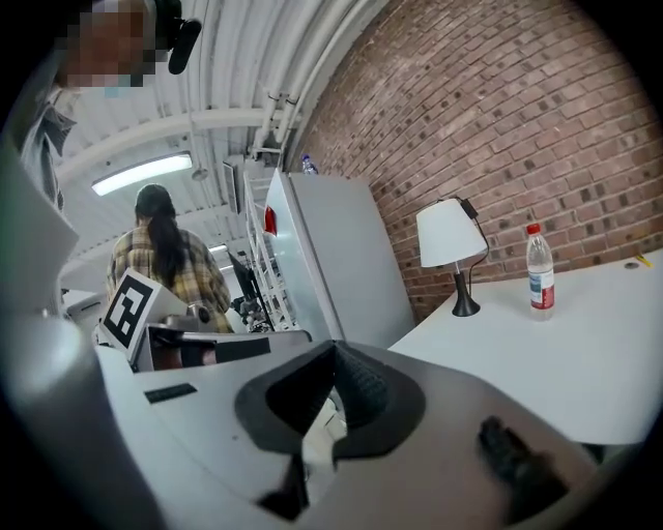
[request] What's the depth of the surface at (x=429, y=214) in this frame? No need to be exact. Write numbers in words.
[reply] Forty-one centimetres.
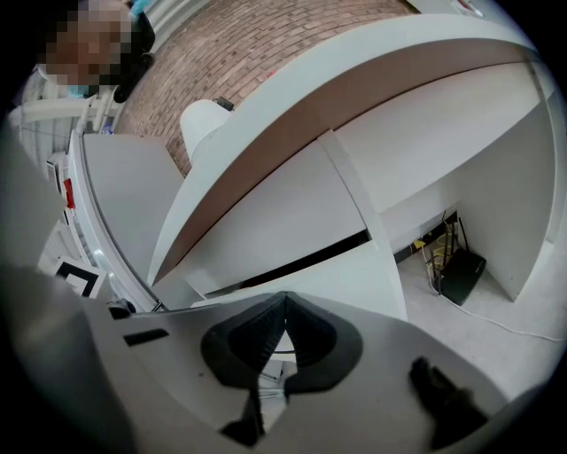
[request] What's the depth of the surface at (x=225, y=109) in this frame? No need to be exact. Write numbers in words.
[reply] Twenty-nine centimetres.
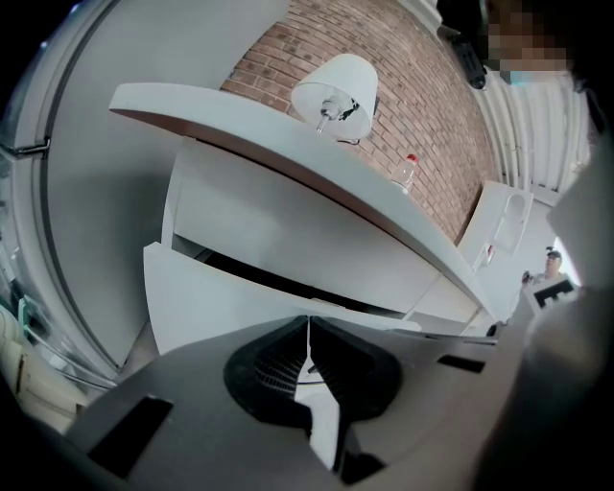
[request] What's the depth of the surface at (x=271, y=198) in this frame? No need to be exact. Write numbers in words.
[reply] Ten centimetres.
